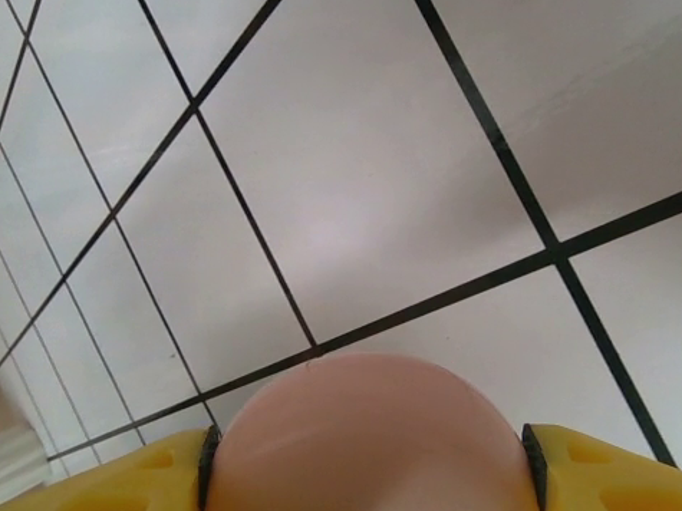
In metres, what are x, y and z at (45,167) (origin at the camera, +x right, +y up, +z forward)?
(-0.167, 0.050, 0.323)

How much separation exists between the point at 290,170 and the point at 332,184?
0.73 inches

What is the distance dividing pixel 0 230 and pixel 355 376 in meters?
0.41

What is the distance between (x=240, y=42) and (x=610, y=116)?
4.66 inches

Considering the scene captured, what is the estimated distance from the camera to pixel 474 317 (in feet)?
0.50

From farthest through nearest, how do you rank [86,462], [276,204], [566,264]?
1. [86,462]
2. [276,204]
3. [566,264]

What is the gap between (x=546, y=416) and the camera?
0.15m

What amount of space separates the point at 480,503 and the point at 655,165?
76mm

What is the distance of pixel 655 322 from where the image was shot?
120 mm

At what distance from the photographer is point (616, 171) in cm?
11.6

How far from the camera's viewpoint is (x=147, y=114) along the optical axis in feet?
0.77

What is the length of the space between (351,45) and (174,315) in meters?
0.17

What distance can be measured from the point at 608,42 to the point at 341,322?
11.6 centimetres

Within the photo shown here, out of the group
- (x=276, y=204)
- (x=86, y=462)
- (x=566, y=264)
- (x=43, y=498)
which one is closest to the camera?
(x=43, y=498)

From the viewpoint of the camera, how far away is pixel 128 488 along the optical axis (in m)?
0.07

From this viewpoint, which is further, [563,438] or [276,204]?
[276,204]

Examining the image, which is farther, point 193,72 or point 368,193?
point 193,72

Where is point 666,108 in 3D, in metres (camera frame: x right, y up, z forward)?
(0.063, 0.028, 0.106)

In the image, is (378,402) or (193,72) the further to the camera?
(193,72)

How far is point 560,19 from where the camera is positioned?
0.377 feet

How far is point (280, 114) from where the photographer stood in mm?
180

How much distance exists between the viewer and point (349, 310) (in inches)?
7.30

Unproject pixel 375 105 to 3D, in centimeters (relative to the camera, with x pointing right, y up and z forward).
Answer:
(0.9, 4.1, 15.4)
